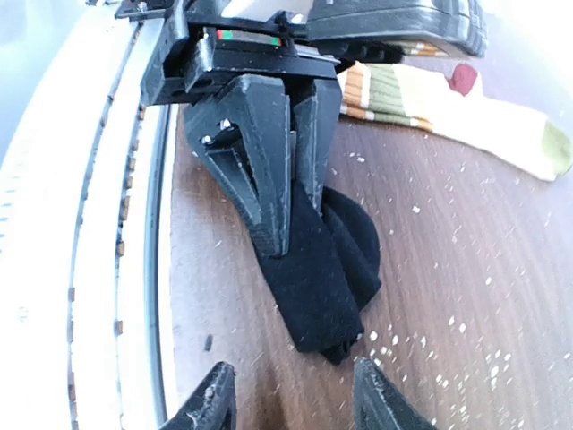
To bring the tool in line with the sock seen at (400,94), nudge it right.
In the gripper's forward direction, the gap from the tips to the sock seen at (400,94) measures 19 cm.
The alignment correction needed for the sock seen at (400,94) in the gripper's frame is 9 cm to the right and 9 cm up.
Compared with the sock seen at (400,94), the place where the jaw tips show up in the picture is lower.
